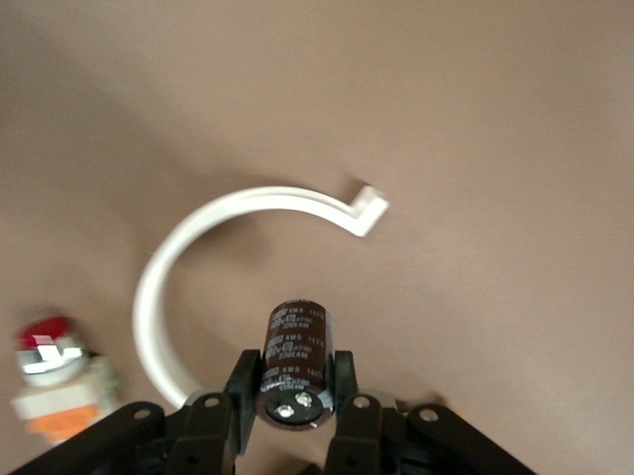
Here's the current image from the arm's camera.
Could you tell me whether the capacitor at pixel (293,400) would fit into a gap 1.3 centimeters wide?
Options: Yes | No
No

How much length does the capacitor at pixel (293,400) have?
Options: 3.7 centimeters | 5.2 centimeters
5.2 centimeters

